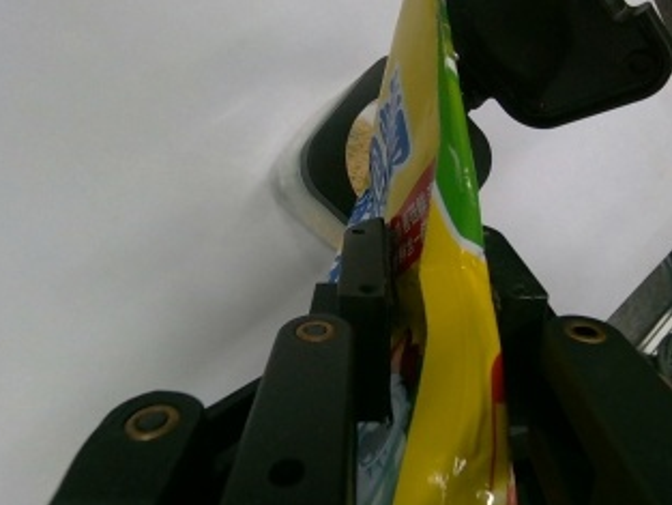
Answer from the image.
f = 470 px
The surface at column 44, row 237 and the surface at column 604, row 181 are 36.3 centimeters apart.
The range offset of the surface at column 604, row 181 beyond the surface at column 35, row 486 is 10.5 centimeters.
Between the surface at column 512, row 295 and the surface at column 44, row 237, the one closer to the camera is the surface at column 512, row 295.
As the crow flies, the surface at column 512, row 295 to the surface at column 224, row 340 is 20.6 centimeters.
The camera is separated from the surface at column 222, row 239 by 25.7 centimeters.
The estimated distance from the surface at column 284, row 157 to the surface at column 222, row 239 is 5.7 centimeters.
Seen from the camera, the surface at column 284, row 157 lies at a depth of 26.5 centimeters.
